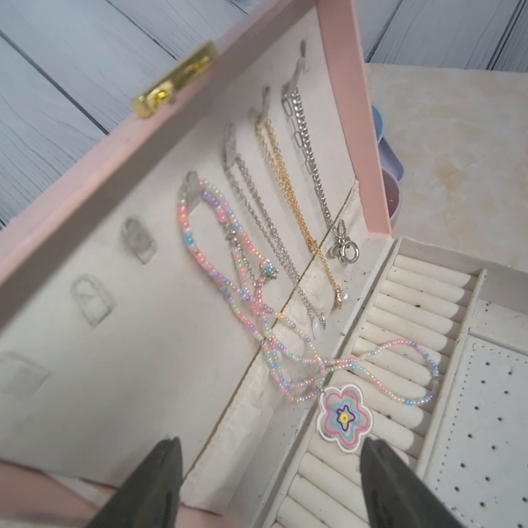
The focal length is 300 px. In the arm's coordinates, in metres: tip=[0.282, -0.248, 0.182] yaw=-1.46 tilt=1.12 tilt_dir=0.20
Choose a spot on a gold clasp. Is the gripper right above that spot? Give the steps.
Gold clasp: pixel (197, 63)
Where the gripper would land: (295, 476)
Error right in the picture ≈ -0.003 m
Error up in the picture ≈ 0.082 m
Picture right, in the arm's axes = (cos(yaw), sin(yaw)) = (cos(-1.46), sin(-1.46)) = (0.111, -0.994)
Picture up, in the arm's axes = (-sin(yaw), cos(yaw)) = (0.994, 0.111)
Move = error right × picture right + error up × picture up = -0.003 × (0.111, -0.994) + 0.082 × (0.994, 0.111) = (0.081, 0.012) m
Goal = tip + move = (0.282, -0.248) + (0.081, 0.012) = (0.363, -0.236) m
Length of the move = √(0.081² + 0.012²) = 0.082 m
Lined up (within 0.02 m)? 0.082 ≥ 0.02, so no
